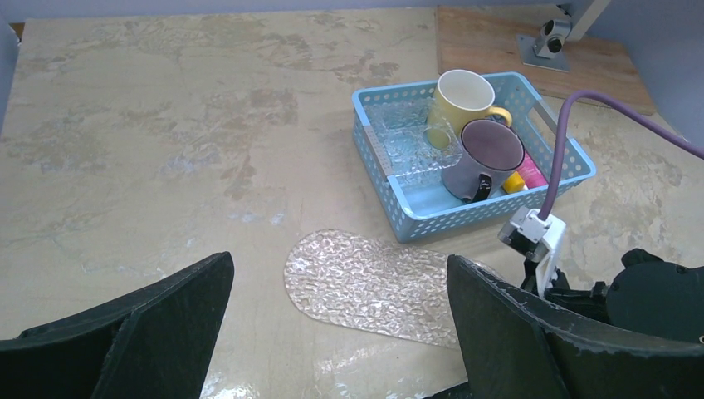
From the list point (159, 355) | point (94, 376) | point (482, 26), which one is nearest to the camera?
point (94, 376)

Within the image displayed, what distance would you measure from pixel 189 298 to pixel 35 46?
693mm

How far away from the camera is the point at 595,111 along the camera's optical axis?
2.257 ft

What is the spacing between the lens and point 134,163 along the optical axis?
47.6 cm

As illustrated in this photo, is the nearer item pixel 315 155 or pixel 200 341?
pixel 200 341

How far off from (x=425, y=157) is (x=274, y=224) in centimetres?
24.1

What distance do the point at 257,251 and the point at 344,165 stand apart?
177mm

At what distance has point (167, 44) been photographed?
1.982ft

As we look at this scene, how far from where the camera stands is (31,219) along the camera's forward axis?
417 mm

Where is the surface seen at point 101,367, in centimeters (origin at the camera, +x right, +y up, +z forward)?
(-5.2, -3.4, 7.2)

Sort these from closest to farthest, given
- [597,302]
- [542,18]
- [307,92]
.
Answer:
[597,302] < [307,92] < [542,18]

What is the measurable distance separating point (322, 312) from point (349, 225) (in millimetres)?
119

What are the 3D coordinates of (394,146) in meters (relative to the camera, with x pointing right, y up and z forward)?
(0.057, 0.081, 0.537)

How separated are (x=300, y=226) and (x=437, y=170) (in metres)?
0.224

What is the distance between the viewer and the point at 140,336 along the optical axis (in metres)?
0.084

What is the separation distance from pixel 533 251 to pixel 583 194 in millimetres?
345

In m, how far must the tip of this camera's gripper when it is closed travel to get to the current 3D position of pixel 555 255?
0.241

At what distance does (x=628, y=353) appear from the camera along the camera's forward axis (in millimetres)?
50

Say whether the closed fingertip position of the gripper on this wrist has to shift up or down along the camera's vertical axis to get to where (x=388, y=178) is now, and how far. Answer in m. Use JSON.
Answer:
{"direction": "up", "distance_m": 0.051}

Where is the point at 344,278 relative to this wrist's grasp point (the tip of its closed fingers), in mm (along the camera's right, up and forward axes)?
(-8, -70, 290)

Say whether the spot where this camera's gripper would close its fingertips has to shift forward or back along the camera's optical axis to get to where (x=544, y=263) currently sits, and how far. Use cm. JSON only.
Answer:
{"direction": "forward", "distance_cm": 15.3}

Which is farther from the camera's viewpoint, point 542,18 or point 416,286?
point 542,18

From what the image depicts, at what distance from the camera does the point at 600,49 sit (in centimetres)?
78.5

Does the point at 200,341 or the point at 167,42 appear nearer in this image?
the point at 200,341

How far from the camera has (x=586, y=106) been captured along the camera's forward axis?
690 millimetres

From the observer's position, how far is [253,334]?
39.0 cm

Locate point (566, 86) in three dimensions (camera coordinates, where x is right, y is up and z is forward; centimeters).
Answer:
(41.1, 22.3, 69.5)
